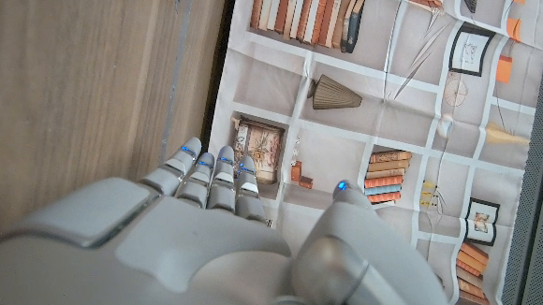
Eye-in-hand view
(1) What's the depth to the spot at x=319, y=203, in inches? Number only.
Solution: 19.9
(2) how far away is the spot at x=403, y=188 from the camera in this shot
In inches, please. Number only.
Solution: 21.4
(3) What is the Euclidean distance between the spot at x=319, y=203 and the spot at x=403, y=188, in inches? Number only.
Solution: 8.8
(4) What's the distance from my viewpoint to the spot at x=371, y=93, in inches? Number only.
Solution: 20.4
(5) If you measured straight from the spot at x=43, y=13 to the spot at x=371, y=93 with a ruler, what would you get, in inches? Number only.
Solution: 21.8
(6) How far away does the spot at x=65, y=50 sit from the point where this was shot, in inches? Number only.
Solution: 3.9
